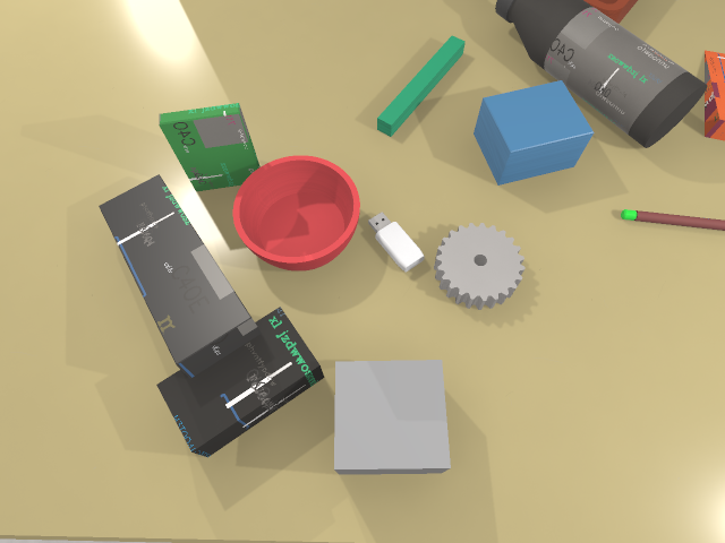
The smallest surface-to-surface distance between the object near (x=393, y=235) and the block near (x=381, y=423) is 7.0 centimeters.
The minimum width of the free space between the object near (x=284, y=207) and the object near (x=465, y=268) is 5.4 centimeters.
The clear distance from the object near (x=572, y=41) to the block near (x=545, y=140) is 2.1 centimeters.
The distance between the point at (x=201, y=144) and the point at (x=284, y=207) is 7.0 centimeters.
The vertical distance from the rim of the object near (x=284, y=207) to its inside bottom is 2.7 centimeters.
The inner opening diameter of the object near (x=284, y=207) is 7.4 centimeters.
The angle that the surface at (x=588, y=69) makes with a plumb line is 24°.
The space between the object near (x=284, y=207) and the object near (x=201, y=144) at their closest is 1.0 centimeters.
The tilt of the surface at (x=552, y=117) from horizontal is 0°.
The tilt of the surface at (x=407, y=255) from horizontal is 2°.
